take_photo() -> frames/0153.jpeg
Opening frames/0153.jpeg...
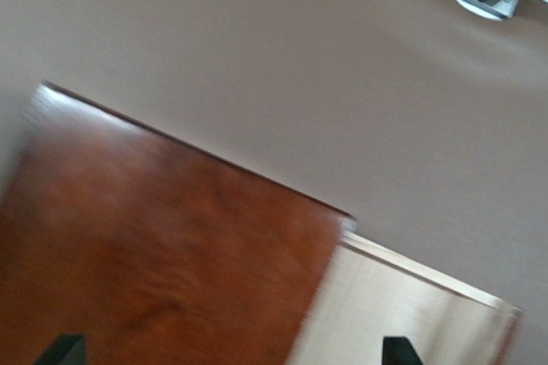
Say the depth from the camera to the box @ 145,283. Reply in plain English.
Around 37.9 cm.
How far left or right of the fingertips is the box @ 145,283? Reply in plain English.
About 8.1 cm left, I think.
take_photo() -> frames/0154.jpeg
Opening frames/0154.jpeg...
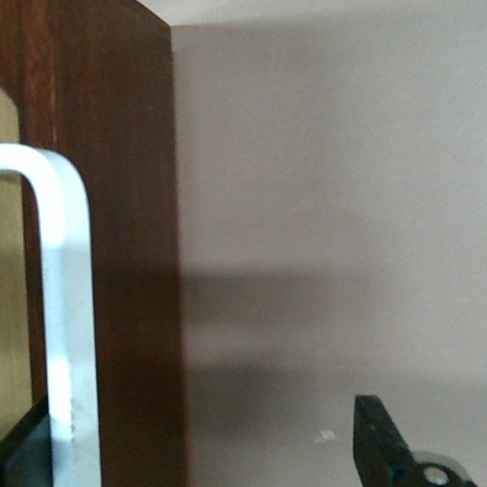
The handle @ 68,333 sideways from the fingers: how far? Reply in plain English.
Approximately 3.5 cm left.
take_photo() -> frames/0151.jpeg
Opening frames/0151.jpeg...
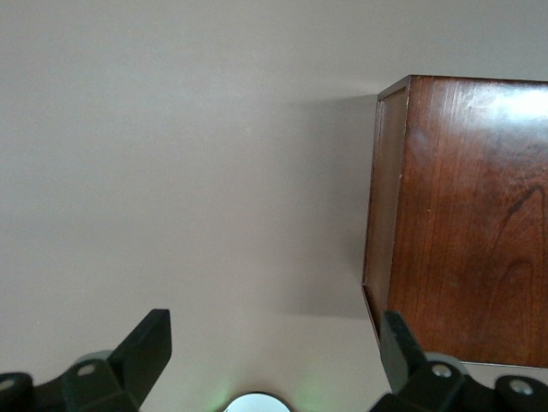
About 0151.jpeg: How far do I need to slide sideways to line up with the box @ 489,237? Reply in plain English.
Maybe 23.4 cm right.
